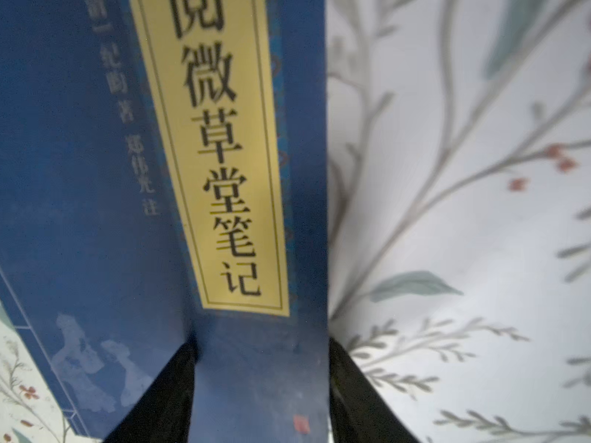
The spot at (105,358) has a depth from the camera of 10.0 cm.
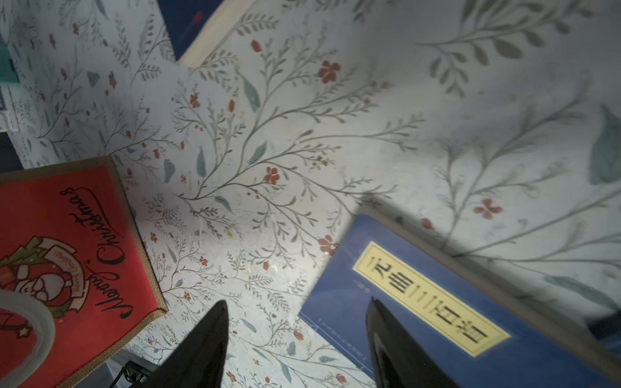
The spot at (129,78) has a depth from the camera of 25.4 cm.
